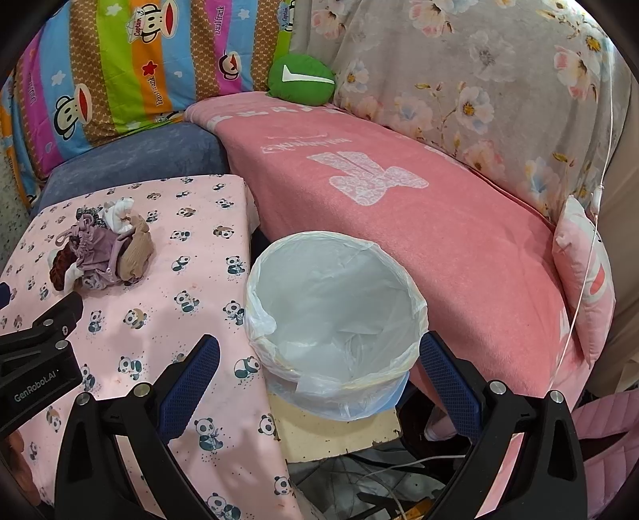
Measured from the camera, the farther of the surface at (485, 194) and the surface at (227, 417) is the surface at (485, 194).
The distance separating the surface at (145, 235) and the surface at (450, 80) is roughly 100.6 centimetres.
Between the surface at (485, 194) and the surface at (187, 377), the distance is 81.1 centimetres.
The depth of the surface at (187, 377) is 7.8 centimetres.
The direct distance between the surface at (304, 376) and the surface at (473, 291) works out to 28.1 centimetres.
From the viewpoint of this photo, the surface at (304, 376) is 22.8 centimetres away.
